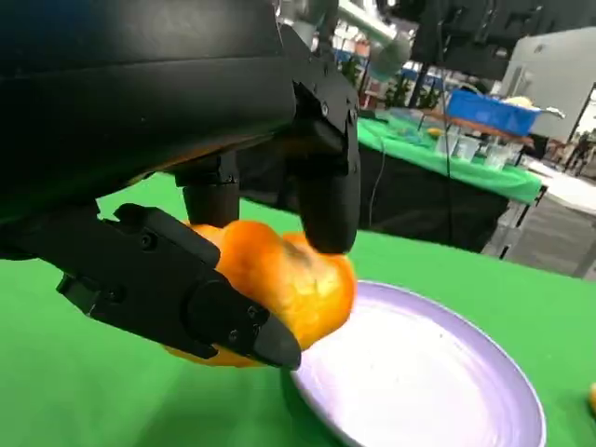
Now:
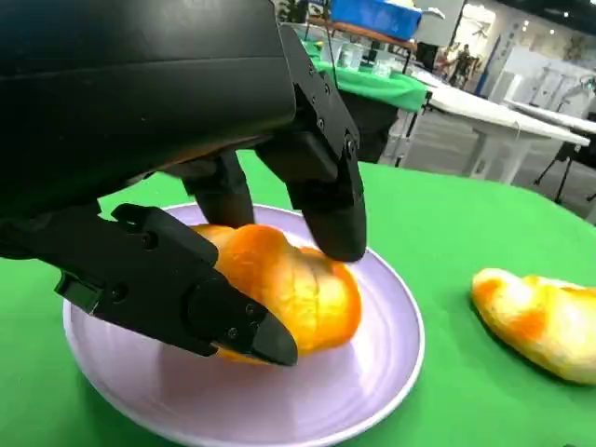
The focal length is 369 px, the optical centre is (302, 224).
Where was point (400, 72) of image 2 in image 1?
[513, 164]
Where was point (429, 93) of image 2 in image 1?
[544, 187]
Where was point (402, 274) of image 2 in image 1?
[519, 368]
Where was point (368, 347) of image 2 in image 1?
[492, 426]
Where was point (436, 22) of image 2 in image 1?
[554, 121]
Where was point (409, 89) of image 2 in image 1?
[522, 182]
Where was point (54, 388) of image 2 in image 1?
[272, 403]
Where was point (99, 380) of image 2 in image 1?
[314, 403]
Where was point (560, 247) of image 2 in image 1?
out of view
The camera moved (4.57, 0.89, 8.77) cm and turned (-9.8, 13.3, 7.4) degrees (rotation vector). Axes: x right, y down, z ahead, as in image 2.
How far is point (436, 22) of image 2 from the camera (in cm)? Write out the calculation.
In image 1: (554, 121)
Lens distortion: small
With the camera's turn undone = (554, 121) rotated by (9.8, -13.3, -7.4) degrees = (438, 40)
Parallax in y = 40 - 22 = 18 px
Pixels from centre = 40 - 224 = -184 px
Depth = (focal length * move down - pixels from centre * move ahead) / parallax = (369 * 0.89 - (-184) * 8.77) / 18 = (328.41 - (-1613.68)) / 18 = 1942.09 / 18 = 107.9 cm
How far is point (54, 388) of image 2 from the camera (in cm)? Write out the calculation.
In image 1: (272, 403)
Lens distortion: small
With the camera's turn undone = (272, 403) rotated by (9.8, -13.3, -7.4) degrees = (207, 343)
Parallax in x = 207 - 54 = 153 px
Pixels from centre = 207 - 302 = -95 px
Depth = (focal length * move right - pixels from centre * move ahead) / parallax = (369 * 4.57 - (-95) * 8.77) / 153 = (1686.33 - (-833.15)) / 153 = 2519.48 / 153 = 16.5 cm
